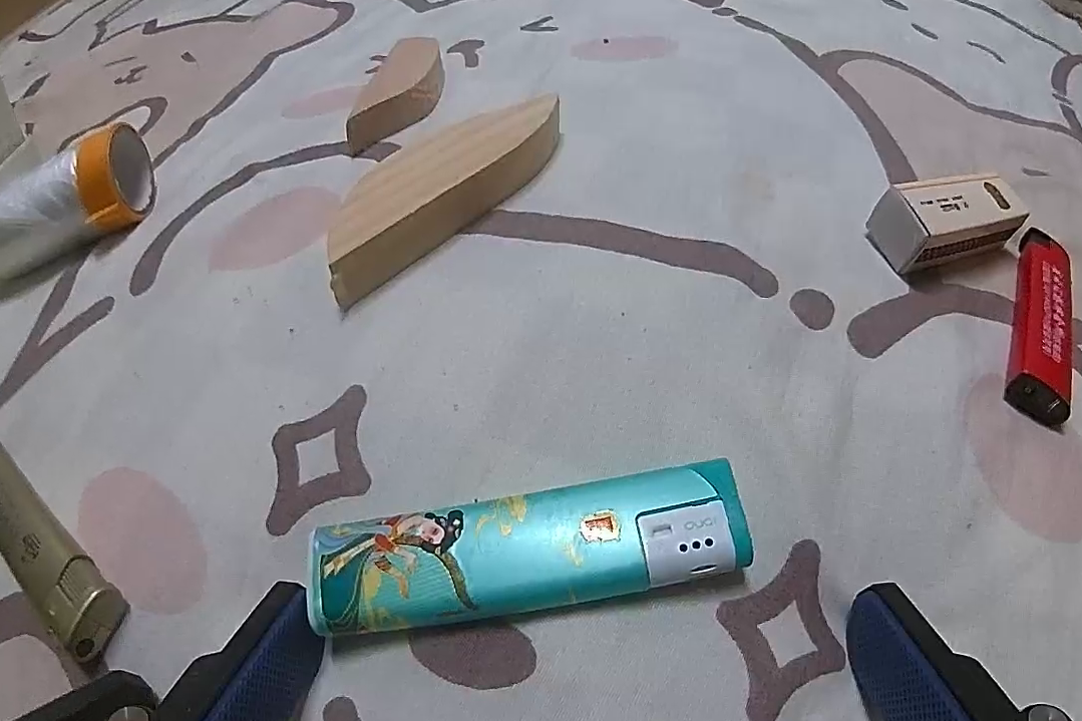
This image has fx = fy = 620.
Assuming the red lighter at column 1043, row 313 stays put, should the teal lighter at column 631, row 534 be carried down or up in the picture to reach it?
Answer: Up
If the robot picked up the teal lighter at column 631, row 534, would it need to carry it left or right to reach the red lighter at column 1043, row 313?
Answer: Right
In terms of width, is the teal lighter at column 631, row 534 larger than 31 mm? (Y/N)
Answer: N
